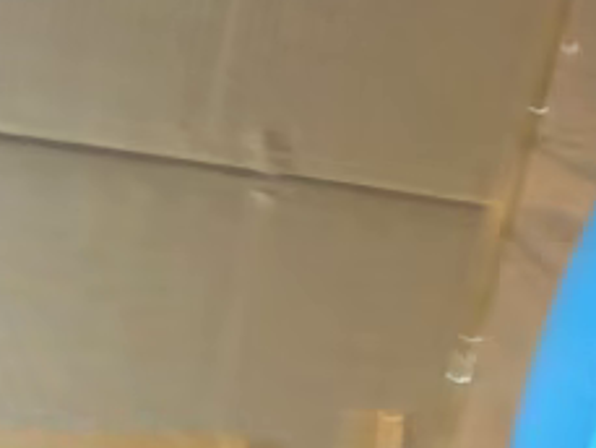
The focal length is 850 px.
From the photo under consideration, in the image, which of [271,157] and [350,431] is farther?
[350,431]

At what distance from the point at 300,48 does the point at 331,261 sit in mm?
150

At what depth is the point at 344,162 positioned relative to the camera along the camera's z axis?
58.3cm

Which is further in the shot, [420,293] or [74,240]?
[420,293]

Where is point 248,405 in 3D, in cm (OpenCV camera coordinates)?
(-3.2, 12.8, 62.8)

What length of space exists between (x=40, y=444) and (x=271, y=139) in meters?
0.25

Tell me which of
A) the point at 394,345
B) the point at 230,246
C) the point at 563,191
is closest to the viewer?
the point at 563,191

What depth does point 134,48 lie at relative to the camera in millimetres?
536

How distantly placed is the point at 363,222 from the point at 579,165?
15.7 cm

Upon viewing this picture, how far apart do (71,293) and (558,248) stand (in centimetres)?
31.0

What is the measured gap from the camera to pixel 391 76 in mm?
569

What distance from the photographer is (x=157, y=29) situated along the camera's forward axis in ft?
1.75

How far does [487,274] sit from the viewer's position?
0.63 meters

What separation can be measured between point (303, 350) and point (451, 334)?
0.370 ft

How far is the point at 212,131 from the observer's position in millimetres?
560

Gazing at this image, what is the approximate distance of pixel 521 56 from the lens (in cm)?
58.0

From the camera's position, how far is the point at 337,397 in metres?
0.64

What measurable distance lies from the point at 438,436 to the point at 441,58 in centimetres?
29.9

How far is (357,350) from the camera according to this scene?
0.63m

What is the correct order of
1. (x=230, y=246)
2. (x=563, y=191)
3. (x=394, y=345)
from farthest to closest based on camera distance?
(x=394, y=345)
(x=230, y=246)
(x=563, y=191)

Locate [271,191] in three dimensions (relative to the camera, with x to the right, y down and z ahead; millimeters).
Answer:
(-14, -22, 581)

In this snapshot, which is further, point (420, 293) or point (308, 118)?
point (420, 293)

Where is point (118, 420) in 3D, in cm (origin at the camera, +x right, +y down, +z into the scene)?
(-11.5, 13.2, 61.3)
